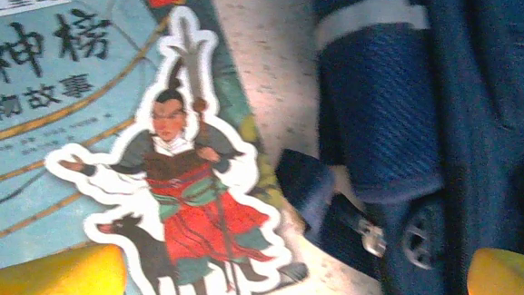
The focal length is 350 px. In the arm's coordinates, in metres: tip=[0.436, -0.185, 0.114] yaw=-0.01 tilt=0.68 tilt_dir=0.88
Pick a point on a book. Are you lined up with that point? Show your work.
Book: pixel (99, 102)
Going straight down, the gripper lands at: (217, 215)
Error right in the image ≈ -0.051 m
Error up in the image ≈ 0.051 m
Image right, in the arm's axes = (cos(yaw), sin(yaw)) = (cos(-0.01), sin(-0.01)) = (1.000, -0.010)
Image up, in the arm's axes = (-sin(yaw), cos(yaw)) = (0.010, 1.000)
Move = error right × image right + error up × image up = -0.051 × (1.000, -0.010) + 0.051 × (0.010, 1.000) = (-0.050, 0.052) m
New position = tip + move = (0.436, -0.185) + (-0.050, 0.052) = (0.386, -0.133) m
Length of the move = √((-0.050)² + 0.052²) = 0.072 m
Lined up (within 0.02 m)? 0.072 ≥ 0.02, so no
